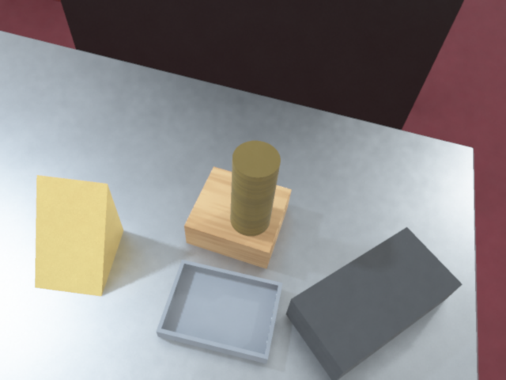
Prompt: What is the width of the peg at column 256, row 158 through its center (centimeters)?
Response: Approx. 2.9 centimetres

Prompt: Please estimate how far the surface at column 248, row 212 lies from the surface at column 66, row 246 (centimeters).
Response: Approx. 12.7 centimetres

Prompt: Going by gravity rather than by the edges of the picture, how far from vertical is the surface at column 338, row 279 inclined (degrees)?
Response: Approx. 90°

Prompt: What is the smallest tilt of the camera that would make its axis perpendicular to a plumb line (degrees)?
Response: Approx. 54°

